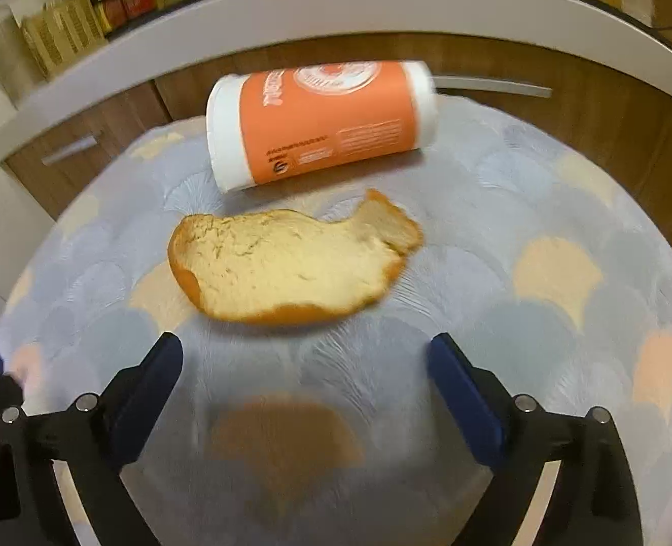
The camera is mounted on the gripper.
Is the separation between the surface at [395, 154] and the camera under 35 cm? Yes.
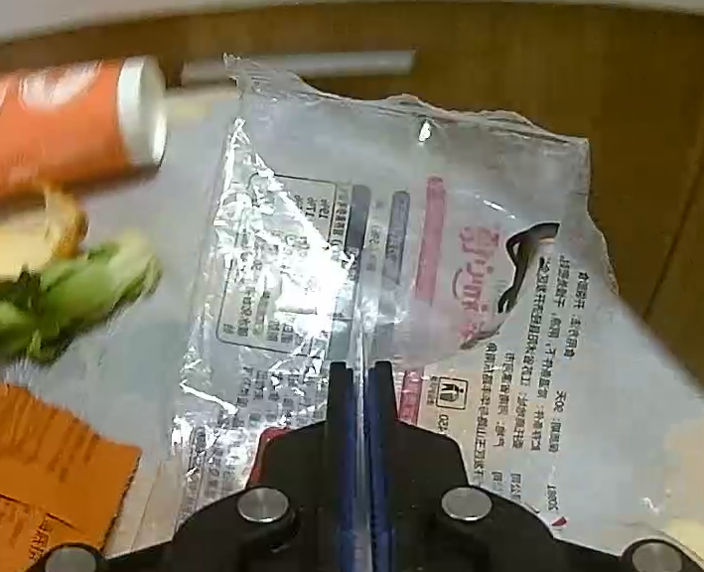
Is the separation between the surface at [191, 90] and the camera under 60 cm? Yes.
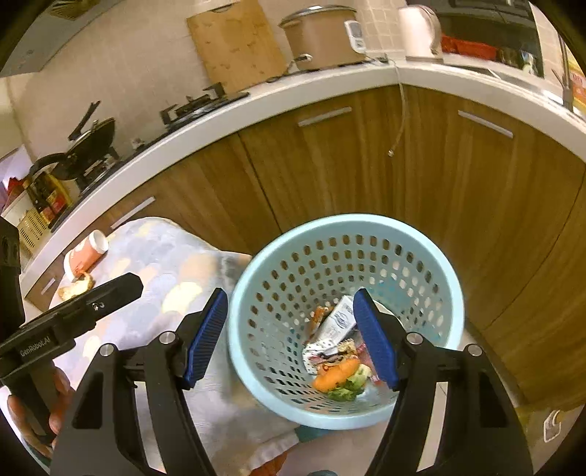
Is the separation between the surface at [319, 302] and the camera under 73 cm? Yes.
